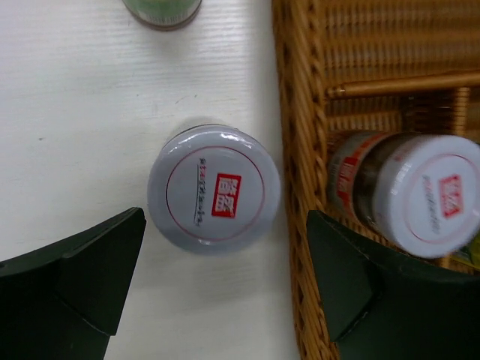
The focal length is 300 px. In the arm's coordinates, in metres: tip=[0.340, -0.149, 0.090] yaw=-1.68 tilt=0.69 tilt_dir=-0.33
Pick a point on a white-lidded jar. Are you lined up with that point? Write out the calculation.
White-lidded jar: at (214, 187)
Going straight down, the gripper lands at: (223, 215)
Gap right in the image ≈ -0.006 m
Gap up in the image ≈ 0.017 m
Image right, in the arm's axes = (cos(yaw), sin(yaw)) = (cos(-1.68), sin(-1.68)) = (-0.109, -0.994)
Image up, in the arm's axes = (-sin(yaw), cos(yaw)) = (0.994, -0.109)
Move = gap right × image right + gap up × image up = -0.006 × (-0.109, -0.994) + 0.017 × (0.994, -0.109) = (0.018, 0.004) m
Goal = tip + move = (0.340, -0.149) + (0.018, 0.004) = (0.358, -0.145) m
Length of the move = √(0.018² + 0.004²) = 0.018 m
Lined up (within 0.02 m)? 0.018 < 0.02, so yes
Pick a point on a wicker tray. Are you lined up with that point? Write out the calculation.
Wicker tray: at (300, 150)
Going straight down, the gripper lands at: (223, 215)
Gap right in the image ≈ 0.048 m
Gap up in the image ≈ 0.029 m
Image right, in the arm's axes = (cos(yaw), sin(yaw)) = (cos(-1.68), sin(-1.68)) = (-0.109, -0.994)
Image up, in the arm's axes = (-sin(yaw), cos(yaw)) = (0.994, -0.109)
Move = gap right × image right + gap up × image up = 0.048 × (-0.109, -0.994) + 0.029 × (0.994, -0.109) = (0.024, -0.051) m
Goal = tip + move = (0.340, -0.149) + (0.024, -0.051) = (0.364, -0.200) m
Length of the move = √(0.024² + (-0.051)²) = 0.056 m
Lined up (within 0.02 m)? 0.056 ≥ 0.02, so no
